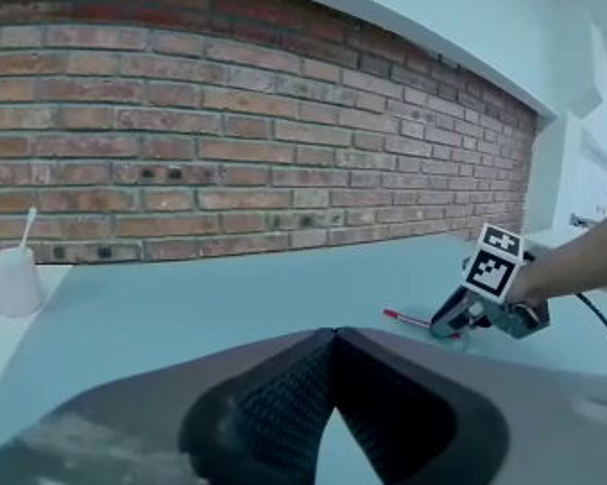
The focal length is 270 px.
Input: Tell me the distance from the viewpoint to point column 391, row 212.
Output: 84.8 centimetres
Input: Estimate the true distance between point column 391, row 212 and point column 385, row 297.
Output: 39.2 centimetres
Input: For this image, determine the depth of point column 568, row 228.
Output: 118.7 centimetres
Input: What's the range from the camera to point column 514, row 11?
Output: 66.3 centimetres
